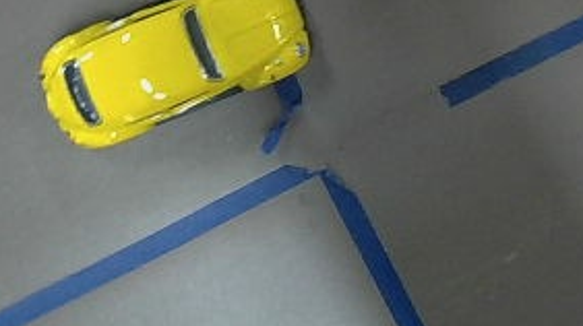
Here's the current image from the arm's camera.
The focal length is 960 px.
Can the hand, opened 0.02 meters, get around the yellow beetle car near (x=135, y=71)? nope
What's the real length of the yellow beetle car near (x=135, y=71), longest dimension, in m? Best guess, 0.106 meters.
